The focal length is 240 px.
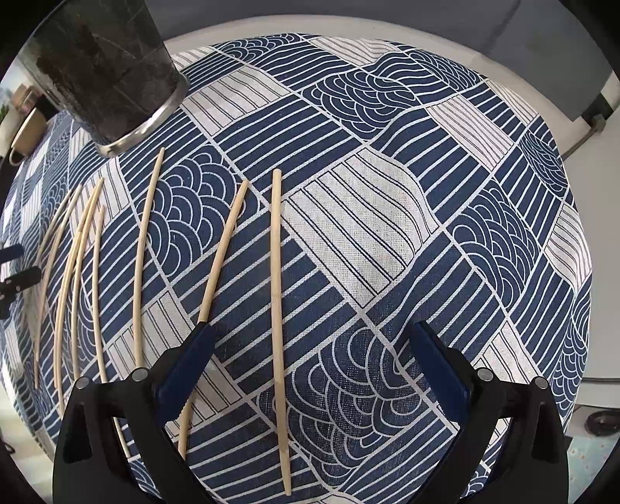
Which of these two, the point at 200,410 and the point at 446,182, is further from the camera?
the point at 446,182

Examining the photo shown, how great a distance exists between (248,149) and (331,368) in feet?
0.45

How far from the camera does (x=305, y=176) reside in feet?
0.44

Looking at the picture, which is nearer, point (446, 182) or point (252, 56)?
point (446, 182)

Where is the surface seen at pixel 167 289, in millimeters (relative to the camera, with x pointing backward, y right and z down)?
(-119, -81, 18)

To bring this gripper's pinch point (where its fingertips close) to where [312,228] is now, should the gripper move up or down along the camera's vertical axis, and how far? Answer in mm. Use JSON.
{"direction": "up", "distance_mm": 52}

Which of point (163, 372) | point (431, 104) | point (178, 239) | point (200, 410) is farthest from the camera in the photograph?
point (431, 104)

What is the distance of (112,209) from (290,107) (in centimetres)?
15.5

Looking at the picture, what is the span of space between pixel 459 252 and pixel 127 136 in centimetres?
26.7

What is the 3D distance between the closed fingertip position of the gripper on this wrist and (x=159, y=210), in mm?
120

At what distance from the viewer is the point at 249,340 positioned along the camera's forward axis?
0.368 feet

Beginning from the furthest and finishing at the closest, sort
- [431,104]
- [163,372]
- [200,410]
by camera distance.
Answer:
[431,104] → [200,410] → [163,372]

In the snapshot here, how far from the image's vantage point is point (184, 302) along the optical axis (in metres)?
0.12

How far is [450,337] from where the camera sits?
11.0 centimetres

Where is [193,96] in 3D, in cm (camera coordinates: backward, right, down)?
(-15.9, -10.4, -14.4)

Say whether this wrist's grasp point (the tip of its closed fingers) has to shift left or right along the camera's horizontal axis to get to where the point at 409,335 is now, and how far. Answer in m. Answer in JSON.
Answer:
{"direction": "right", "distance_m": 0.049}

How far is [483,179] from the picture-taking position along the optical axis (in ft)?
0.44

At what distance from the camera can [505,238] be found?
12.3 cm

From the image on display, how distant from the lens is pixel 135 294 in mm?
115

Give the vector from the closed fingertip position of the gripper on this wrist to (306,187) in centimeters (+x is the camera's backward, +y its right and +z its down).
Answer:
(-0.2, -0.3, -7.7)

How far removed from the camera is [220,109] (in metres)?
0.15

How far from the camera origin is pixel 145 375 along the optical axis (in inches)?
2.44

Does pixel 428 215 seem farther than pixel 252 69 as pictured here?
No

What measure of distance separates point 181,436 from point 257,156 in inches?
7.08

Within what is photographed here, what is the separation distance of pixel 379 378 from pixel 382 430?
0.03 m

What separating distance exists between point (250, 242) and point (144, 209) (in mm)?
82

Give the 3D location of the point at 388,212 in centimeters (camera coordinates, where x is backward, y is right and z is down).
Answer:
(-12.7, 4.4, -2.5)
